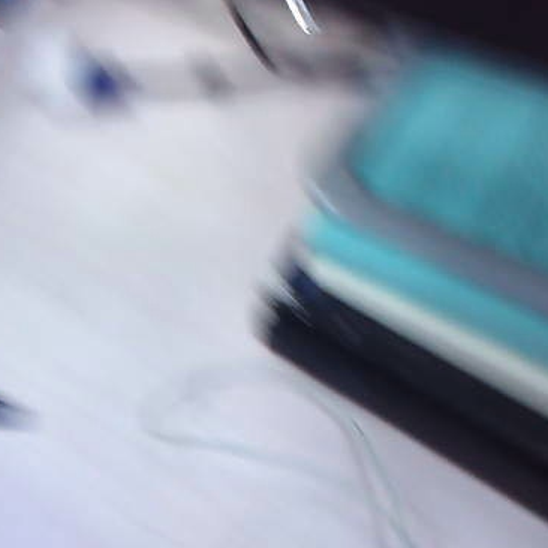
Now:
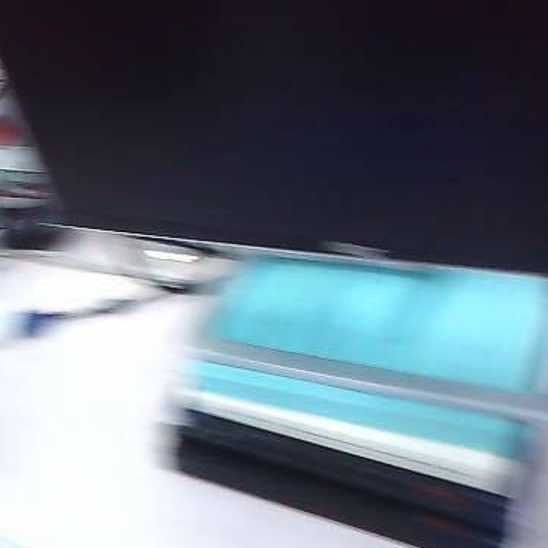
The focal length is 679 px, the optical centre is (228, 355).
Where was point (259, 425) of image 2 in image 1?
[400, 332]
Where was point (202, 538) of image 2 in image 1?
[290, 448]
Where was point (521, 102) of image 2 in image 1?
out of view
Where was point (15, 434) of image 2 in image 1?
[74, 250]
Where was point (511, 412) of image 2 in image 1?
out of view
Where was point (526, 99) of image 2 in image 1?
out of view
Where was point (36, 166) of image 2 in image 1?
out of view
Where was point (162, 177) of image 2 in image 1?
out of view
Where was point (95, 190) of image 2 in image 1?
out of view
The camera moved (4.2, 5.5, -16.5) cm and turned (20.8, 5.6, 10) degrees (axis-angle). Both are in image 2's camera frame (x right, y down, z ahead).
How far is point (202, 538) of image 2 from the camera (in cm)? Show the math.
In image 1: (290, 448)
Lens distortion: small
Corrected for the turn = (290, 448) rotated by (-20.8, -5.6, -10) degrees = (267, 714)
Parallax in y = 714 − 538 = 176 px
Pixels from centre = 714 − 355 = 359 px
Depth = (focal length × move down − pixels from centre × move ahead) ÷ parallax = (679 × 5.5 − 359 × (-16.5)) ÷ 176 = (3734.5 − (-5923.5)) ÷ 176 = 9658 ÷ 176 = 54.9 cm
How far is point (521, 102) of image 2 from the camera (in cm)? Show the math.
In image 1: out of view, so can't triangulate
Estimated depth ≈ 33.8 cm
